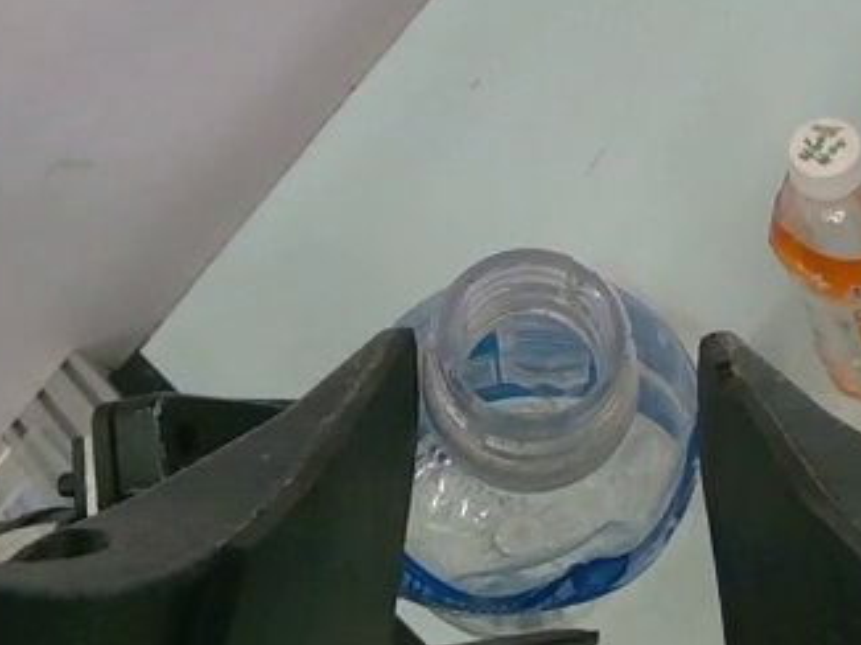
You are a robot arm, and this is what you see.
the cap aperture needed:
2.8 centimetres.
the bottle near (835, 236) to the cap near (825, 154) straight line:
4.0 centimetres.
